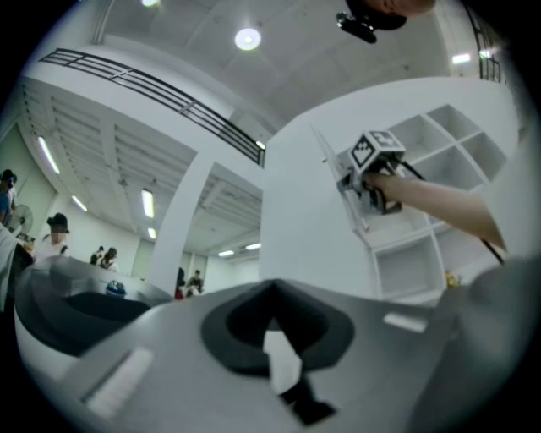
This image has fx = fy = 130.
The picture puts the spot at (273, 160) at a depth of one hundred ninety-four centimetres.
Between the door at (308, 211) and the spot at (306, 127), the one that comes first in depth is the door at (308, 211).
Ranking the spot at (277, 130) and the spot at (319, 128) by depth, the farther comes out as the spot at (277, 130).
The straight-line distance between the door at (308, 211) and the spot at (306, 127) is one hundred forty-two centimetres.
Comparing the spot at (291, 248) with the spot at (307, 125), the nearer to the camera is the spot at (291, 248).
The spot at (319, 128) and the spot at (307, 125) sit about thirty-two centimetres from each other.
